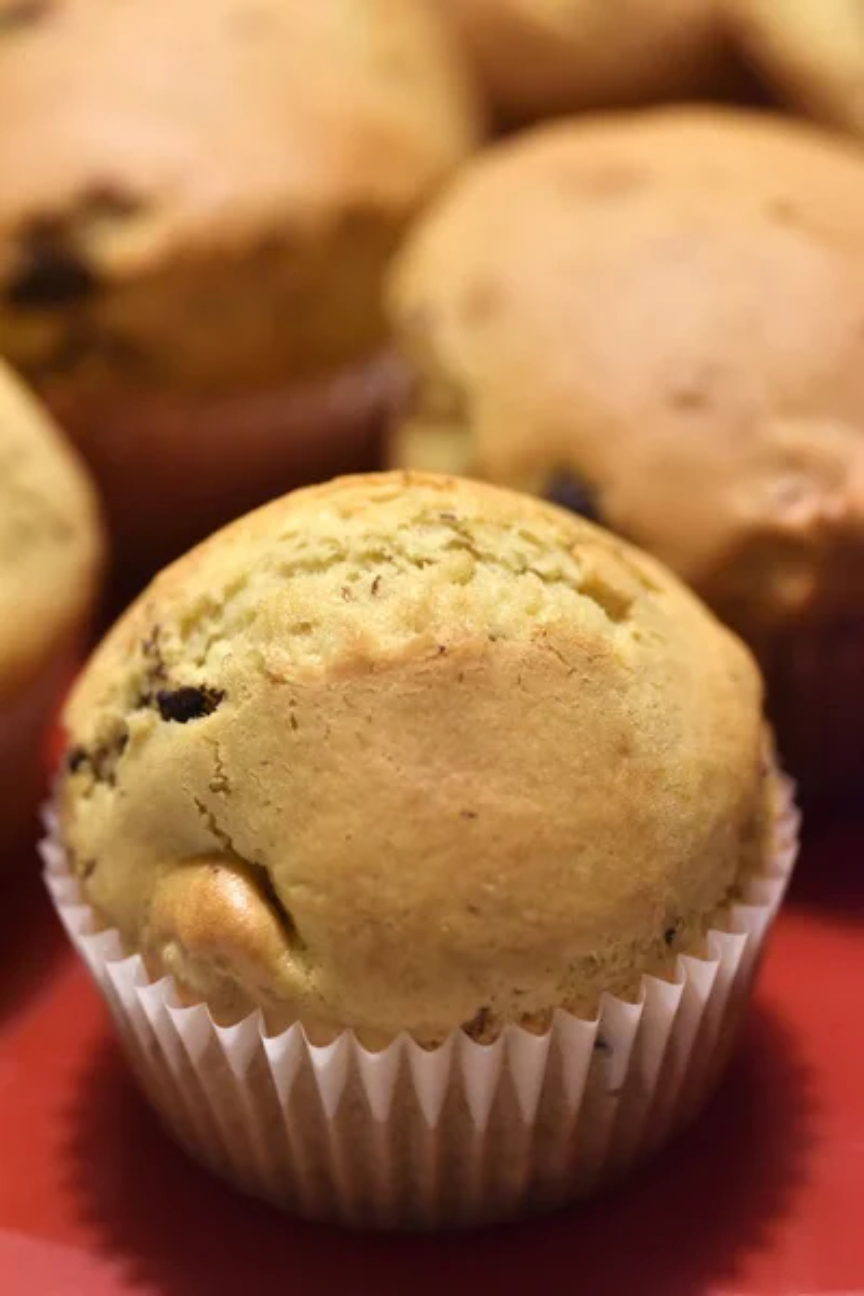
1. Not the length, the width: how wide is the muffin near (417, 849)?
2.7 inches
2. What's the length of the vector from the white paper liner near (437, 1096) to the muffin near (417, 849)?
0.9 inches
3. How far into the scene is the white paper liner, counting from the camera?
8.8 inches
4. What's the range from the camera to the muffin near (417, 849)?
8.6 inches
